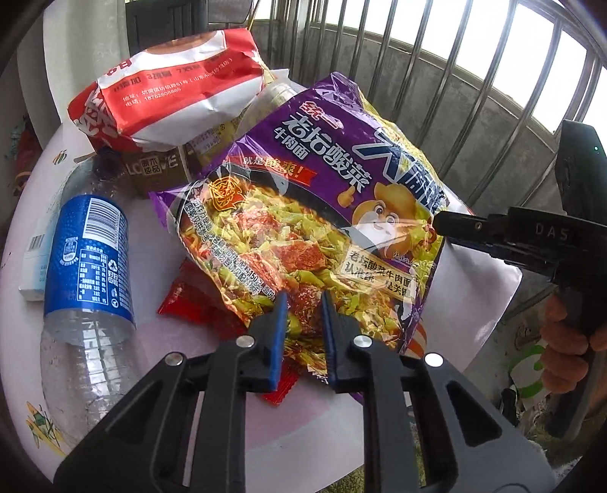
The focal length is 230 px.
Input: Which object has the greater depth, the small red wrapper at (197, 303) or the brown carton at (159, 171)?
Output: The brown carton
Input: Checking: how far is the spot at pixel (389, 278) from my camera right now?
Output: 13.8 cm
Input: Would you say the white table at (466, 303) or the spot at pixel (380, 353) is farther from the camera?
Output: The white table at (466, 303)
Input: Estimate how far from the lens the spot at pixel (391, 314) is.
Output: 12.4 cm
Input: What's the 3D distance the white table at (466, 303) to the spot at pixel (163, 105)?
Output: 25.7 cm
